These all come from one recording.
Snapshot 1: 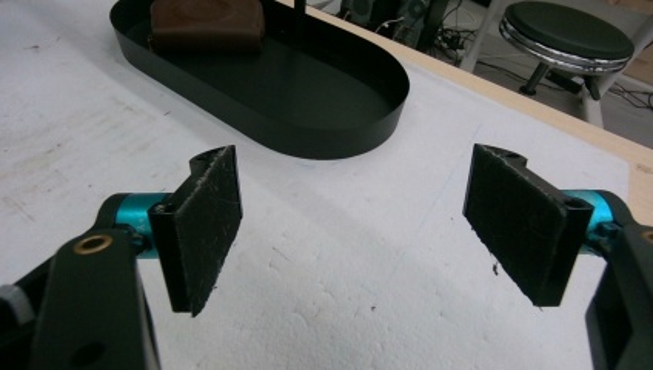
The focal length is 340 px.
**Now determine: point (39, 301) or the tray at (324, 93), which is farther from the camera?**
tray at (324, 93)

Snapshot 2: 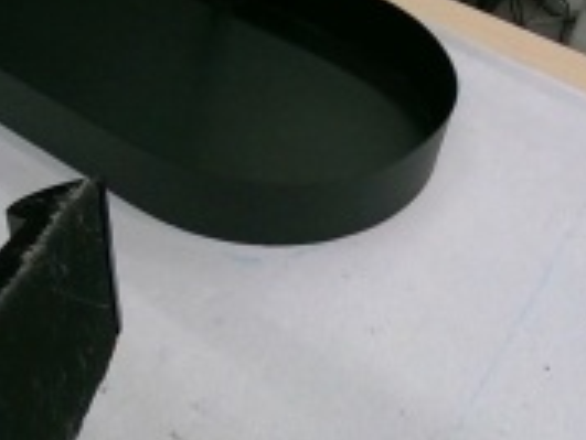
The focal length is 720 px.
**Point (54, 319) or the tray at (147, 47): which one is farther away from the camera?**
tray at (147, 47)

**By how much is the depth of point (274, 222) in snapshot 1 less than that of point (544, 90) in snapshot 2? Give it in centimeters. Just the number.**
14.6

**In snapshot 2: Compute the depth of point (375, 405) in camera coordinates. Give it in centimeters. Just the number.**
21.3

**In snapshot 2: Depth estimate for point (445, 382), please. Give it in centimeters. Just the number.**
22.2

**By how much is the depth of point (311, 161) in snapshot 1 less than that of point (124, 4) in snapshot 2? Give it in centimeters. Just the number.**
11.6

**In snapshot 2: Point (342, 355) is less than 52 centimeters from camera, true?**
Yes

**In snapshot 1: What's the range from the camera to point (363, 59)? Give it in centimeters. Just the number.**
32.9

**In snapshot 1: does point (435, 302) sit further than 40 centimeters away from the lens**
No

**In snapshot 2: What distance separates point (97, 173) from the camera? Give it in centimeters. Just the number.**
26.5

